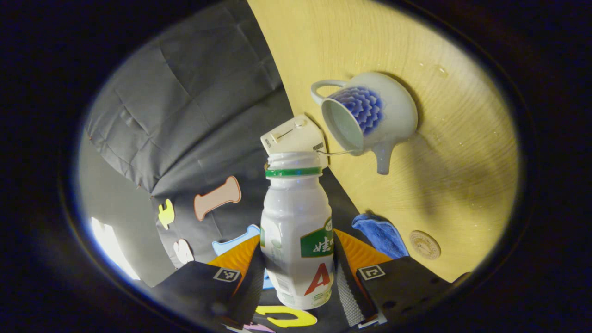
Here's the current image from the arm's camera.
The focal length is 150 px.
nearer the camera? the teapot at (370, 115) or the blue cloth at (379, 233)
Reply in plain English. -> Between the teapot at (370, 115) and the blue cloth at (379, 233), the one that comes first in depth is the teapot.
The spot at (289, 75) and the spot at (194, 200): which one is nearer to the camera? Reply in plain English. -> Out of the spot at (289, 75) and the spot at (194, 200), closest to the camera is the spot at (289, 75).
How much more distant than the spot at (216, 77) is the spot at (227, 133)? Reply in plain English. -> Taking the spot at (216, 77) as the reference, the spot at (227, 133) is farther away by 23.3 cm.
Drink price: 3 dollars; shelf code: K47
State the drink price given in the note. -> 3 dollars
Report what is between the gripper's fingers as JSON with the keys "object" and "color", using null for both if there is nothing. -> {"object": "bottle", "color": "white"}
Depth check: which is nearer the camera, the spot at (321, 199) or the spot at (240, 114)? Reply in plain English. -> When the spot at (321, 199) and the spot at (240, 114) are compared by distance to the camera, the closer is the spot at (321, 199).
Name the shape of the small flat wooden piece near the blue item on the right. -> Round, like a disc
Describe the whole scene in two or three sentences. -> A gripper with black and orange fingers is at a white bottle with green and red markings, seen through a round fisheye view. Behind it, a white teapot with a blue floral pattern sits on a light wooden surface, near a blue item and a small wooden disc. To the left, a dark cloth-like surface holds several small flat colourful pieces.
